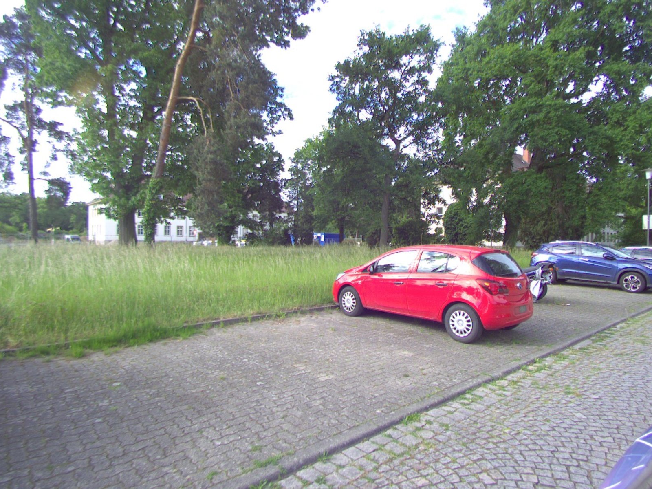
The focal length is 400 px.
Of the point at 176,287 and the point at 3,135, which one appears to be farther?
the point at 3,135

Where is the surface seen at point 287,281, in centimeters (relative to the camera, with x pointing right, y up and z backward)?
(-90, -82, -941)

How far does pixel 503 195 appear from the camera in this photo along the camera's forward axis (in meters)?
32.8

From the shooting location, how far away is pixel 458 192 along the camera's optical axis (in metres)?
32.8

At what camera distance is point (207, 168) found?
21.5 metres

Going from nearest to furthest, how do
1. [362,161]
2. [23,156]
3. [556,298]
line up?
[556,298], [362,161], [23,156]

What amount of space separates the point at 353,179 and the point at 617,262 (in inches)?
769

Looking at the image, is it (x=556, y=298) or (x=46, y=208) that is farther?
(x=46, y=208)

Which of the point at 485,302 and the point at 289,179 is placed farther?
the point at 289,179

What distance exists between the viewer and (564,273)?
14515 mm

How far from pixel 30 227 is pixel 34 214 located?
1129 millimetres

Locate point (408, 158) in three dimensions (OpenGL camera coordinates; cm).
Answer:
(617, 621, -3035)

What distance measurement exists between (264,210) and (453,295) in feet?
156

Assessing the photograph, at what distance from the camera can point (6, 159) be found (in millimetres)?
37344

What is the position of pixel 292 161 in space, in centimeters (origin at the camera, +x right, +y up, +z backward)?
(-451, 1070, -5413)

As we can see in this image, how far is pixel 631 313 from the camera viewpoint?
8.84 meters

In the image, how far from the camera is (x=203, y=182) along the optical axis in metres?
22.4

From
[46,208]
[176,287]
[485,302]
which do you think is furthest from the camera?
[46,208]

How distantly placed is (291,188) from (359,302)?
45.7 metres

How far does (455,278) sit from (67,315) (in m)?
6.08

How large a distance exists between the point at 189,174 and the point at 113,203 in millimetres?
5130

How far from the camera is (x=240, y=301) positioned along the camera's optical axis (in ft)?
26.8

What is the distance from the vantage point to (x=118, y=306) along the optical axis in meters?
6.71
